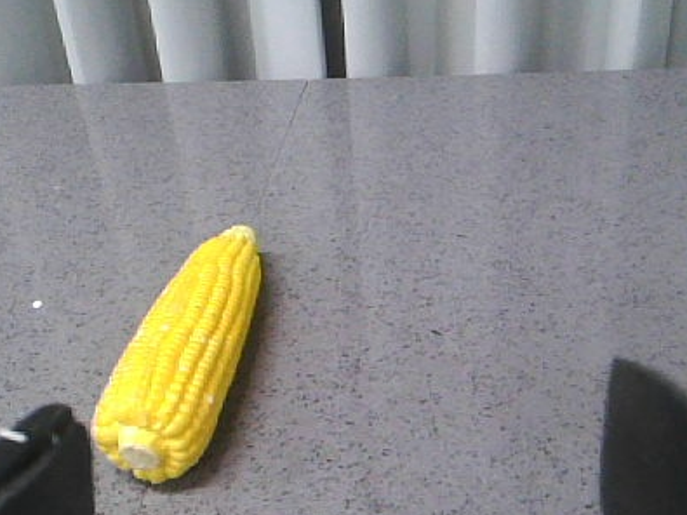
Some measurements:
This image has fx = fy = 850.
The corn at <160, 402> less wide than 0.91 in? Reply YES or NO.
NO

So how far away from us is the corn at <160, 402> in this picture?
356 mm

